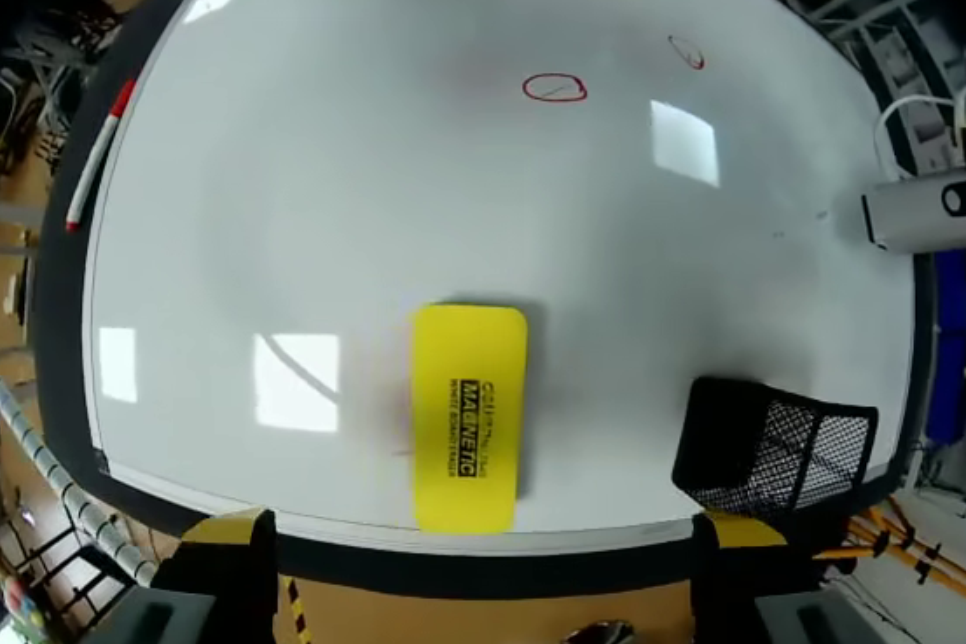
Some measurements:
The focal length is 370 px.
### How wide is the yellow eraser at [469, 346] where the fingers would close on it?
48mm

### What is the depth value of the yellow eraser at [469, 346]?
157mm

